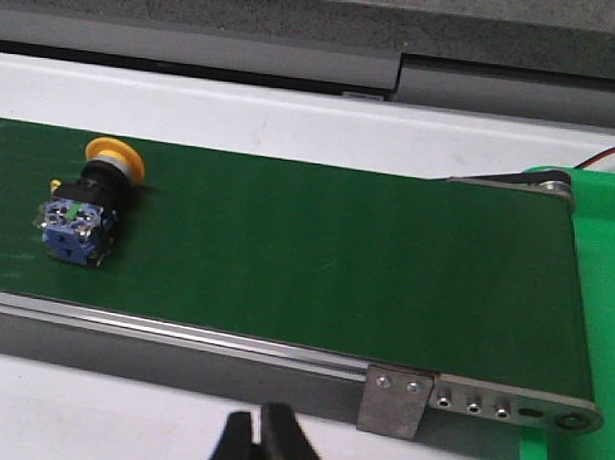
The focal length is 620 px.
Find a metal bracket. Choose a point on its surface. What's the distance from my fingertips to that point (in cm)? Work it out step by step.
Where the fingertips would meet: pixel (269, 456), depth ≈ 11.7 cm
Metal bracket: pixel (400, 400), depth ≈ 32.8 cm
Forward = object depth − fingertip depth = 32.8 − 11.7 = 21.1 cm
Right of the fingertips ≈ 7.5 cm
Down from the fingertips ≈ 2.8 cm
Distance = √(forward² + right² + down²) = √(21.1² + 7.5² + 2.8²) = 22.6 cm
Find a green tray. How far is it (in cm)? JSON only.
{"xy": [609, 377], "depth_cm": 38.6}
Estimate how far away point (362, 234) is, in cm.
37.1
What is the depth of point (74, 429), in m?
0.366
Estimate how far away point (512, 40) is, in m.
0.488
